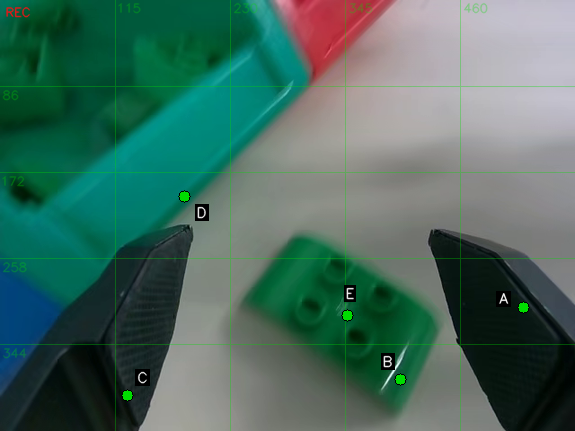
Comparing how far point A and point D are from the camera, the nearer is point A.
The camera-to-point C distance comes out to 6.2 cm.
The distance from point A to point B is 5.8 cm.
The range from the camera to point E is 12.5 cm.
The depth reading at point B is 11.1 cm.
